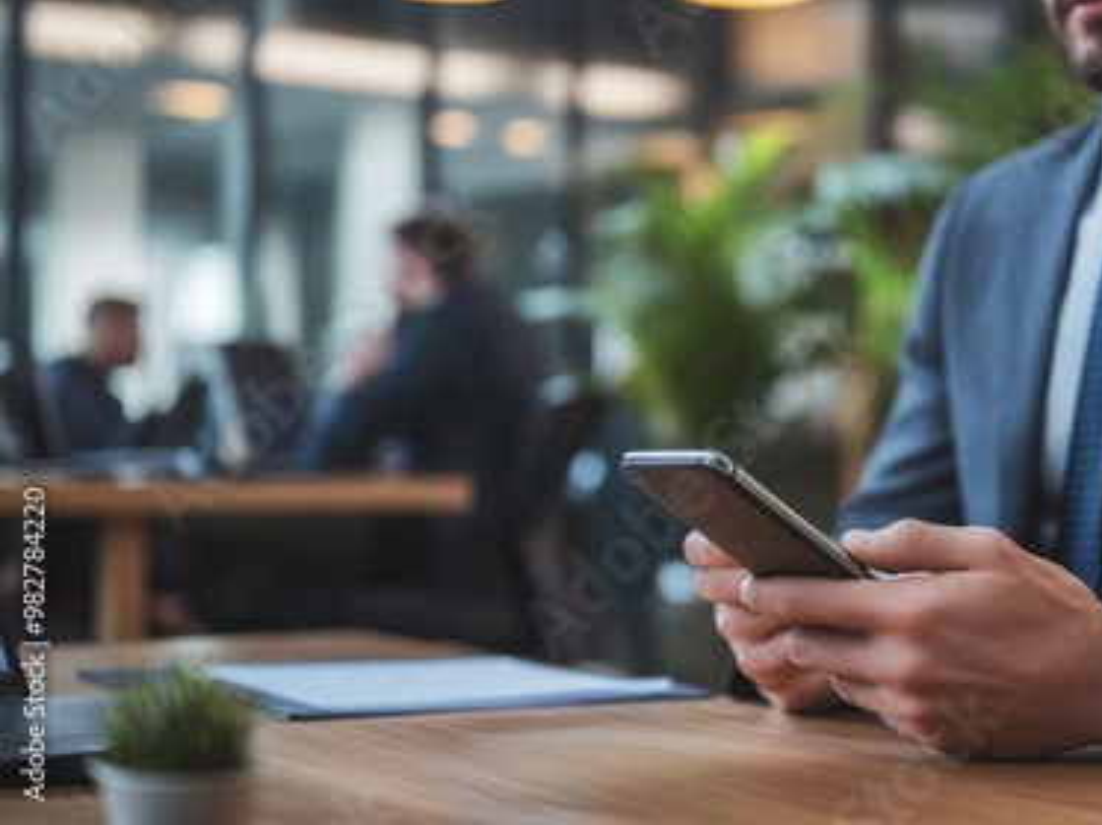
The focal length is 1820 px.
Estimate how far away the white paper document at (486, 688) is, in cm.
146.5
